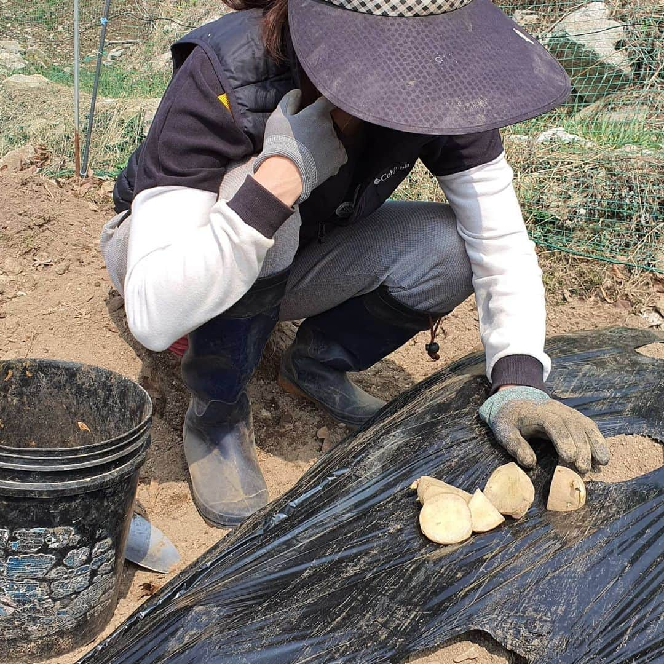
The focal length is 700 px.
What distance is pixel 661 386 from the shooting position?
1444mm

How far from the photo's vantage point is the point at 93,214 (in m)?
2.74

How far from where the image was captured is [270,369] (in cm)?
220

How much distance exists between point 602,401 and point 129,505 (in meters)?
0.95

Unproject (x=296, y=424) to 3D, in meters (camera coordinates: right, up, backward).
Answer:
(-0.10, -0.27, -2.07)

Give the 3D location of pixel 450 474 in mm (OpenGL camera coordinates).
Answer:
(208, -251, -1235)

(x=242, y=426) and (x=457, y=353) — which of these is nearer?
(x=242, y=426)

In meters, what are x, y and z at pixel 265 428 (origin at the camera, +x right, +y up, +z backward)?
(-0.19, -0.28, -2.03)

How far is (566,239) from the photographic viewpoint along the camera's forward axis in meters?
2.90

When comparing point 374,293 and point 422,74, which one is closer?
point 422,74

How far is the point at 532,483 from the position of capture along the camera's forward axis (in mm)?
1199

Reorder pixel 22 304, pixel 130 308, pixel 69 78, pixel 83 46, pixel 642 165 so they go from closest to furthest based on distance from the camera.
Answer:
pixel 130 308
pixel 22 304
pixel 642 165
pixel 69 78
pixel 83 46

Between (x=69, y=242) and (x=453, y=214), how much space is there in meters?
1.52

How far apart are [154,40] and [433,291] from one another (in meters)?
5.60

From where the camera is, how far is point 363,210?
159 centimetres

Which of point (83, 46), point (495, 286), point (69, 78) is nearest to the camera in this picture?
point (495, 286)

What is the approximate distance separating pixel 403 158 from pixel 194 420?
2.70 feet

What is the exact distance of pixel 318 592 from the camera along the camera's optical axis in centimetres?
101

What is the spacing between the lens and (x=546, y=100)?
41.2 inches

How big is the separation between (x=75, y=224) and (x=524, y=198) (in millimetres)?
1849

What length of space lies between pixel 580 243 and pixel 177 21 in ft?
16.0

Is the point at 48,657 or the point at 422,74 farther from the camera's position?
the point at 48,657

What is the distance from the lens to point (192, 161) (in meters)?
1.28
